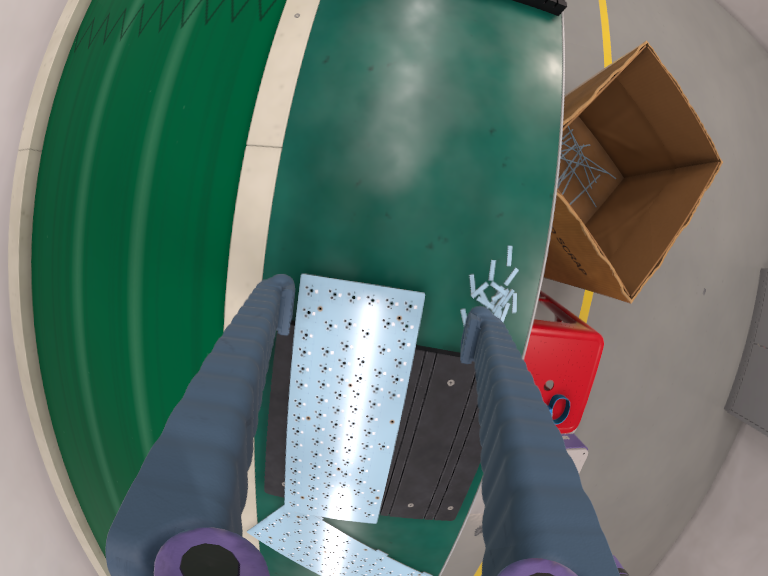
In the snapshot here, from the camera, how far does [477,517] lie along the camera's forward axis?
1.29 metres

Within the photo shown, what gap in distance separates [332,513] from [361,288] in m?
0.30

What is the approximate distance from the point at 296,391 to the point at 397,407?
11.1 centimetres

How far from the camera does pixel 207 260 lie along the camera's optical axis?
0.36 metres

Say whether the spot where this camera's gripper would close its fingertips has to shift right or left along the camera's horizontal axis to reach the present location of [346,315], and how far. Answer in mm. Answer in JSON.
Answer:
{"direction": "left", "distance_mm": 33}

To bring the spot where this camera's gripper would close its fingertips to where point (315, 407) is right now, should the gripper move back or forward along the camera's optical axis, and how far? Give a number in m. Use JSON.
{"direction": "forward", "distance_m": 0.054}

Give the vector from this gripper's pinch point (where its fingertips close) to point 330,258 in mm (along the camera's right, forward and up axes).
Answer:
(-51, 51, 57)

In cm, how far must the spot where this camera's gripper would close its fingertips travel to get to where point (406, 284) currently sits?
7.0

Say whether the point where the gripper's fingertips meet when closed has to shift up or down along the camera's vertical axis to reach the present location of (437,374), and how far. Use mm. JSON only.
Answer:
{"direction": "down", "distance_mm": 67}

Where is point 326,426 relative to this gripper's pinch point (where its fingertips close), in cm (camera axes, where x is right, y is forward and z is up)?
(-6.0, 5.8, -13.0)

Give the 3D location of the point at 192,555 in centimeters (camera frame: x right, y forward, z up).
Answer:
(-2.9, 3.5, -4.0)

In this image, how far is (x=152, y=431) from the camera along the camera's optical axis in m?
0.39

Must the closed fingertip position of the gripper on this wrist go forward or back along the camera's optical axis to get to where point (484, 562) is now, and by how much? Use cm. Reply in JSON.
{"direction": "back", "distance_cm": 23.2}

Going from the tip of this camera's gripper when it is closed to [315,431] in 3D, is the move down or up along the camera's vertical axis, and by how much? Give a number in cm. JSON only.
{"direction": "down", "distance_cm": 13.7}

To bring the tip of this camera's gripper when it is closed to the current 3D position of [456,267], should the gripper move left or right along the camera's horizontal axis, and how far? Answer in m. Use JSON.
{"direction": "right", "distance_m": 0.081}

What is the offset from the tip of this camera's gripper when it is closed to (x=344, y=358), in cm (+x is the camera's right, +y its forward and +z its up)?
(-3.7, 4.6, -4.7)

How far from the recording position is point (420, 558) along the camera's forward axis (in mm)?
428

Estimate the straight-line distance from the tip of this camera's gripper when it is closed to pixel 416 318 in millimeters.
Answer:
55

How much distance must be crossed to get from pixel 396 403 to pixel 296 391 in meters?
0.11

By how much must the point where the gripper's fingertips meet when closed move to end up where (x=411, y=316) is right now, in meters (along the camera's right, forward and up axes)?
(0.032, 0.041, -0.003)
